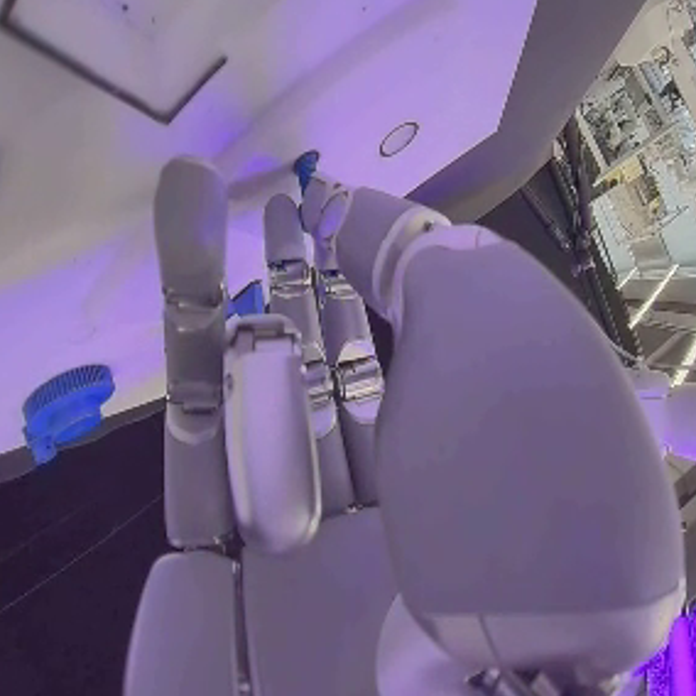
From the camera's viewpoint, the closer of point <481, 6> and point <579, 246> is point <481, 6>.
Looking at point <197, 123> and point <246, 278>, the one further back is point <246, 278>.
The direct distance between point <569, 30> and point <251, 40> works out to 19.2 centimeters.
